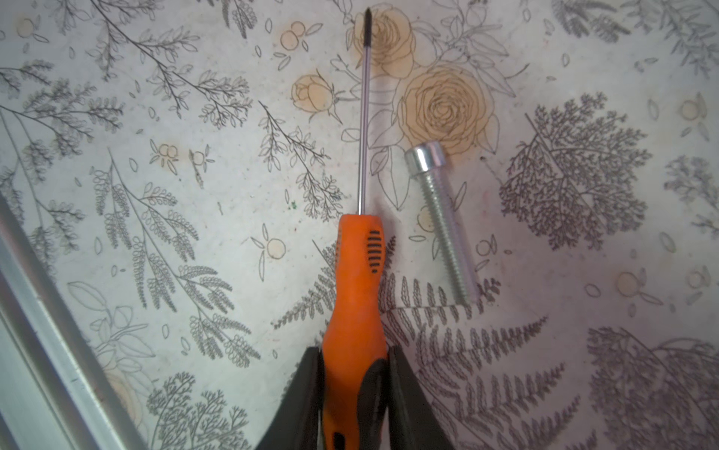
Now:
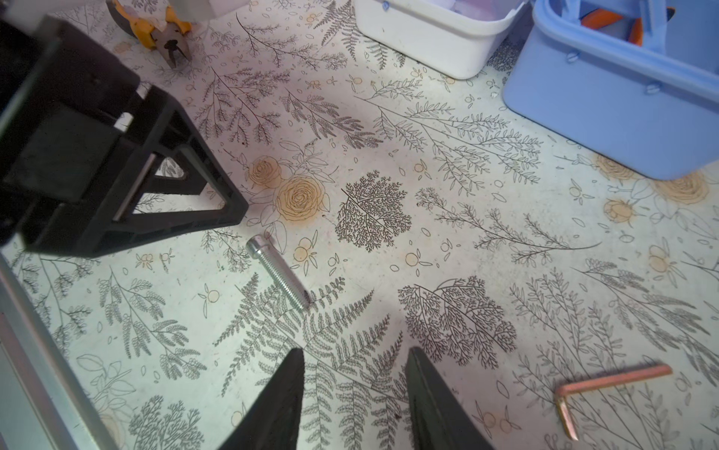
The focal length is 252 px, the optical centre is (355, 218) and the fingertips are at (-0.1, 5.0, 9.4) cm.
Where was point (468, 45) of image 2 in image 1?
out of view
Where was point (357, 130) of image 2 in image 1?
out of view
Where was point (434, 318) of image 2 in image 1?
[641, 392]
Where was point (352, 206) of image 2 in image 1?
[540, 155]
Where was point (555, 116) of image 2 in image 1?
out of view
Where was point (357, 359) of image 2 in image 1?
[496, 414]
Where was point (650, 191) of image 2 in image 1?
out of view
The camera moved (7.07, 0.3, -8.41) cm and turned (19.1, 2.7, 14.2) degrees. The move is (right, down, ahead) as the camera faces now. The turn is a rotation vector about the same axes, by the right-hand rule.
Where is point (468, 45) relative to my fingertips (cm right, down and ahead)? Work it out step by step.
In image 1: out of view, so can't triangulate
Depth by eye ≈ 20.3 cm
Right of the camera ≈ 9.1 cm
Down from the camera ≈ -13.1 cm
From the fingertips = (right, down, depth) − fingertips = (9.1, -13.1, 20.3) − (-0.1, 5.0, 9.4) = (9.2, -18.1, 10.9) cm
Between the fingers? no
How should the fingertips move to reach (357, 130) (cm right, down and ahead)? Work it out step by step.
In image 1: out of view, so can't triangulate
Depth by eye ≈ 22.4 cm
Right of the camera ≈ 0.1 cm
Down from the camera ≈ -7.3 cm
From the fingertips = (right, down, depth) − fingertips = (0.1, -7.3, 22.4) − (-0.1, 5.0, 9.4) = (0.2, -12.3, 13.0) cm
Between the fingers? no
